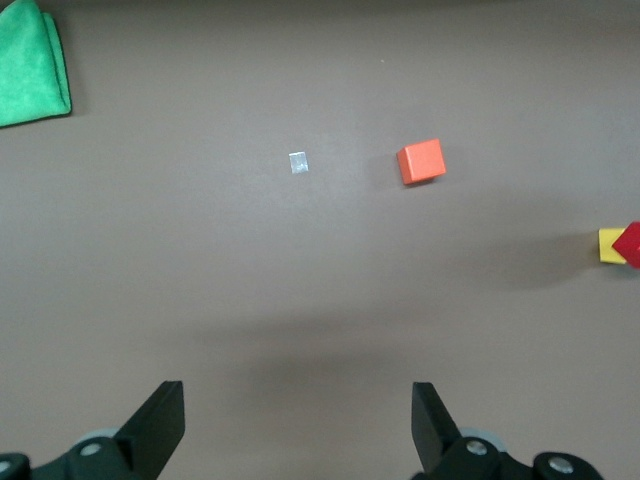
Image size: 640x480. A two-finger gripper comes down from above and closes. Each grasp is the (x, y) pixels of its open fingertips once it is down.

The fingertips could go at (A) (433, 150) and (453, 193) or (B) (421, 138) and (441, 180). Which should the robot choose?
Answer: B

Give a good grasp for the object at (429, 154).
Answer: [[413, 136], [425, 190]]

